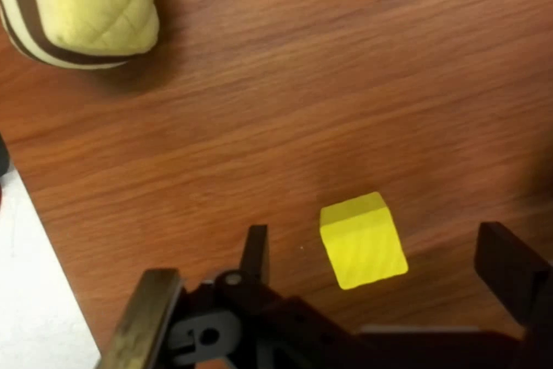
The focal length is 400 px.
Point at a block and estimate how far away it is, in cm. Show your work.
Position in the image: (358, 227)
Edge pixels: (326, 251), (396, 230)
Apparent size = √((396 - 326)² + (251 - 230)²) = 73 px
Real size ≈ 2.9 cm
Depth = focal length · real size / apparent size = 400 · 2.9 / 73 = 15.9 cm
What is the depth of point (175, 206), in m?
0.200
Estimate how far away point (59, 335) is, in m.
1.105
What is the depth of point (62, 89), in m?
0.192
